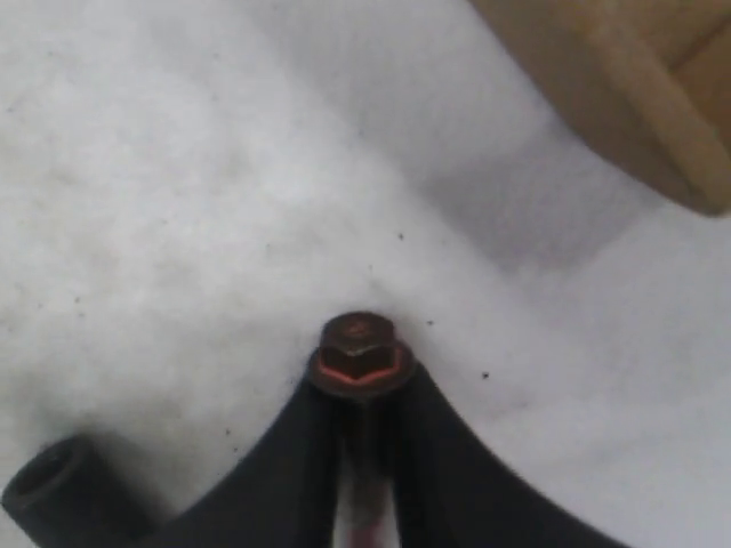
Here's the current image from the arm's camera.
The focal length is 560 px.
The sleeve located at (56, 500) — depth? In centimetres, please. Leave out the unit. -> 10.3
Measure the straight-line distance from the sleeve located at (56, 500) to the spot at (276, 126). In centimetres, please. Leave out the unit. -> 7.9
what depth is the bolt located at (363, 353) at
In centimetres, please. Leave out the unit. -> 10.2
Which of the spot at (144, 520) or the spot at (71, 109) is the shorter distance from the camera? -> spot at (71, 109)
